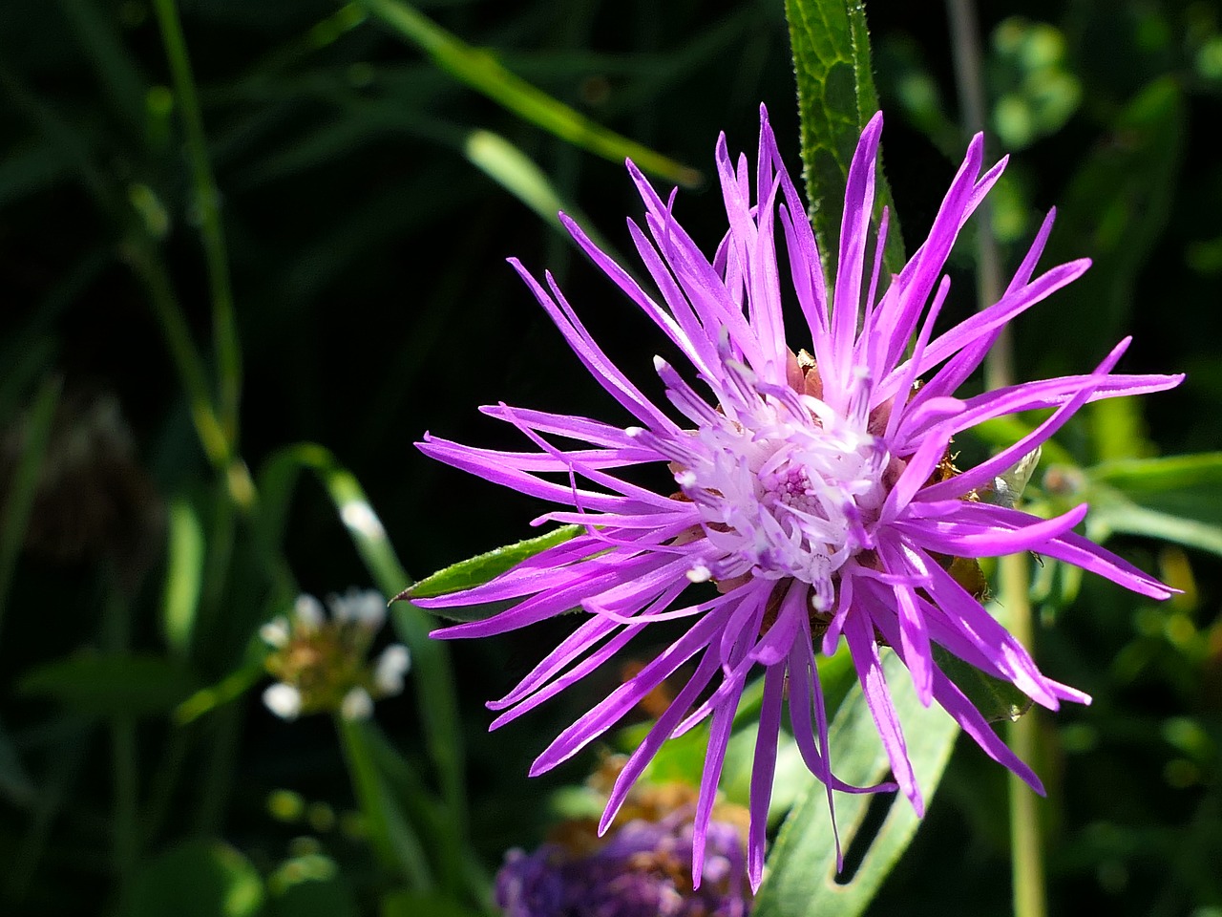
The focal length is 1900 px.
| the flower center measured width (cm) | 1.2 |
